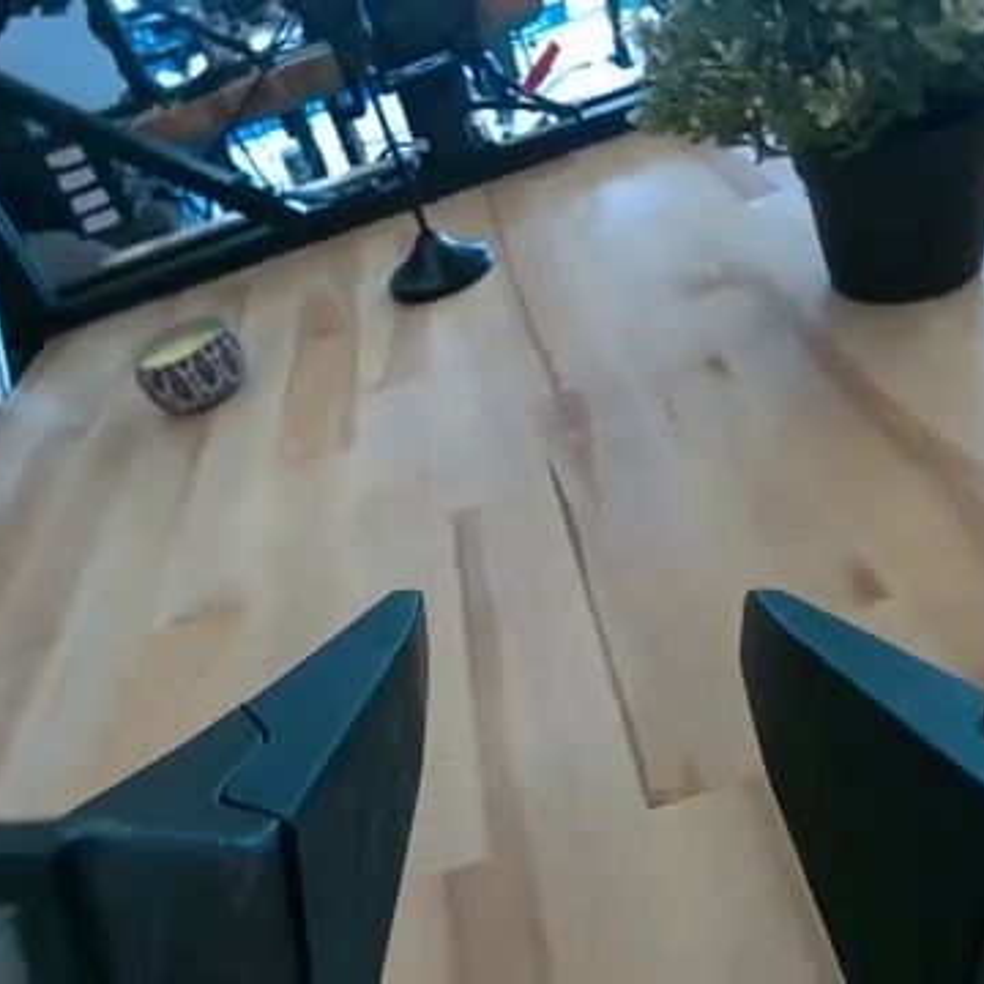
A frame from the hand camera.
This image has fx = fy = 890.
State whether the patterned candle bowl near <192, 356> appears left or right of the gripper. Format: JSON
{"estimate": "left"}

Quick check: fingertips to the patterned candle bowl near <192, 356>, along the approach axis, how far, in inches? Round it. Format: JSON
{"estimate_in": 16}

